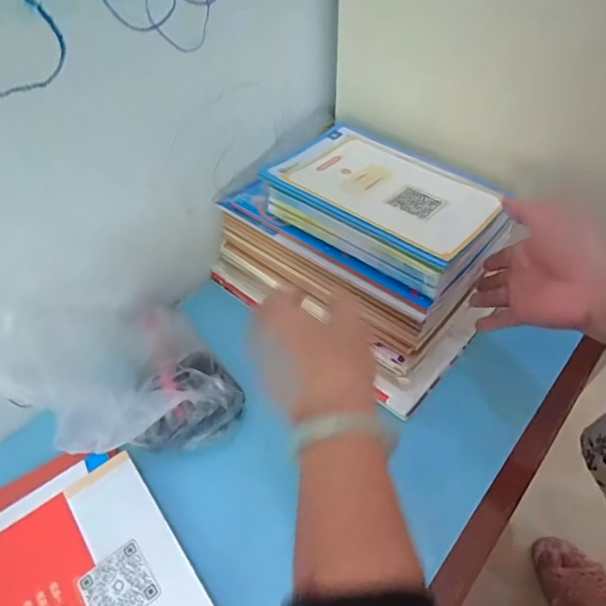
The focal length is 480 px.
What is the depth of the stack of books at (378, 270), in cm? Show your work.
Endpoints: (227, 196), (452, 364)
Physical size ≈ 29.5 cm
Size in the image = √((452 − 227)² + (364 − 196)²) = 281 px
Distance from the camera = focal length × physical size / size in the image = 480 × 29.5 / 281 = 50.4 cm
